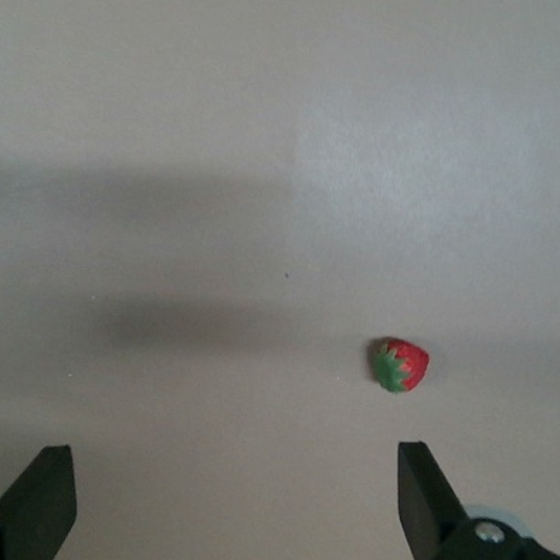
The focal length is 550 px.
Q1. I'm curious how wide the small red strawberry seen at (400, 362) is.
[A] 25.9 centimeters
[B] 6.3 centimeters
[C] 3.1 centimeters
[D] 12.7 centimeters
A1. [C] 3.1 centimeters

